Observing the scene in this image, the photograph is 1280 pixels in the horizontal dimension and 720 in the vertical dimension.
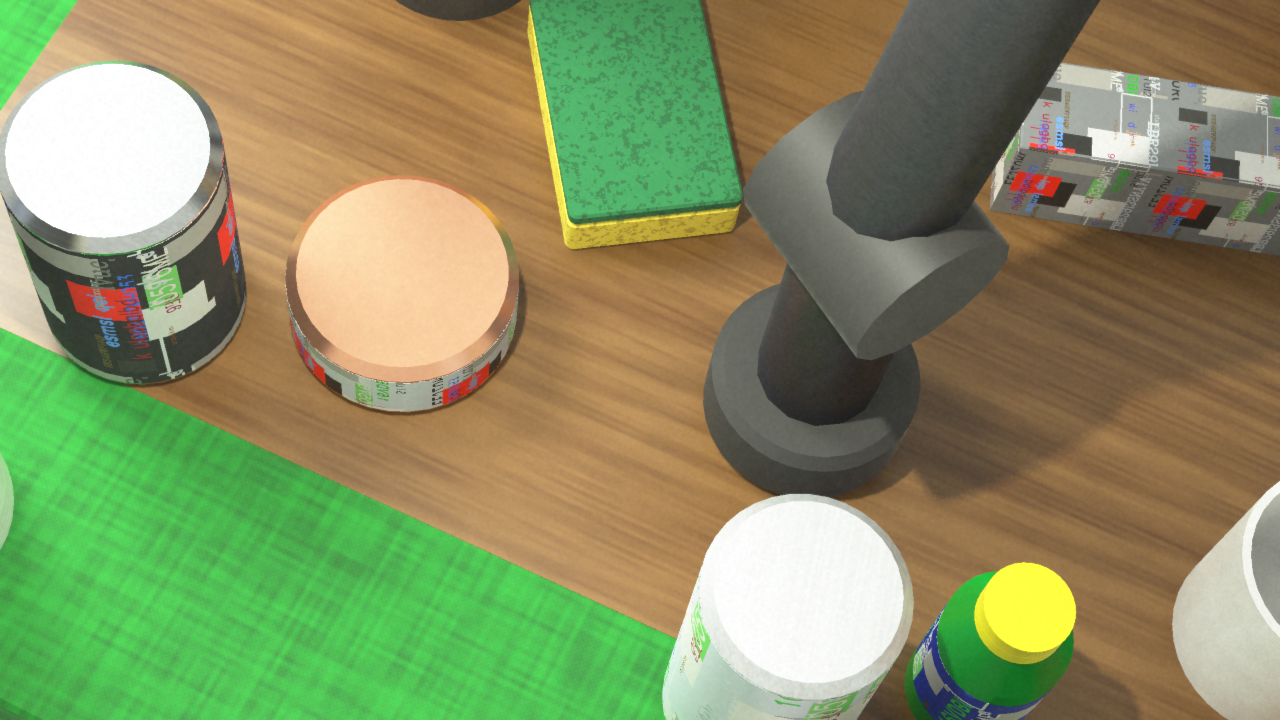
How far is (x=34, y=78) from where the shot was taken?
0.844 m

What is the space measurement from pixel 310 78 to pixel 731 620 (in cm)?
32.4

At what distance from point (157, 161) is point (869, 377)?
9.87 inches

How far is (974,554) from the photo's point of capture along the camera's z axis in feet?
2.606

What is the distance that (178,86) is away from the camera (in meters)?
0.721

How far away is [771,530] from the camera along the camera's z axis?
2.165 feet

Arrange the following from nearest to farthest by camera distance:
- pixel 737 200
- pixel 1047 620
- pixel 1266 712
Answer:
pixel 1047 620 → pixel 1266 712 → pixel 737 200

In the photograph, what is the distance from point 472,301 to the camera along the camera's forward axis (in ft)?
2.562

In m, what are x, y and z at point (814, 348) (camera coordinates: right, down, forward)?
(0.058, -0.004, 0.721)

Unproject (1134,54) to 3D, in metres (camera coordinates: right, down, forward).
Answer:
(0.206, -0.127, 0.896)

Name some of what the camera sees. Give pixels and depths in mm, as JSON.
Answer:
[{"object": "can", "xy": [790, 616], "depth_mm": 649}]

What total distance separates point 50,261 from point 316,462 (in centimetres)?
12.8

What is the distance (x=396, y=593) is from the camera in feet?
2.521

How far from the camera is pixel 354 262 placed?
0.783 meters

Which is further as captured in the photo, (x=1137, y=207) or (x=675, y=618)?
(x=1137, y=207)

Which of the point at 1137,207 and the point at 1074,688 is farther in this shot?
the point at 1137,207

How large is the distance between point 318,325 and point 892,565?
0.235 m

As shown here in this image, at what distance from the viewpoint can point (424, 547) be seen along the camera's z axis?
777 millimetres
